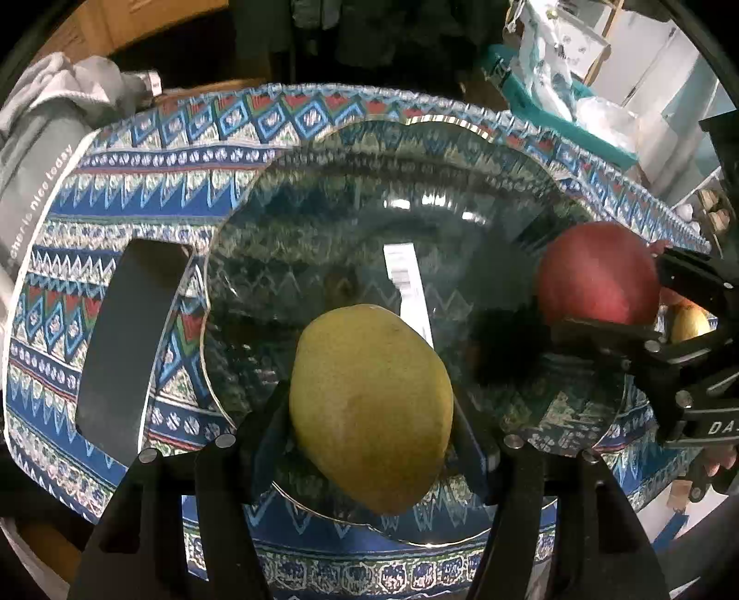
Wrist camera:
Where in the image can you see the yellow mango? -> 369,406
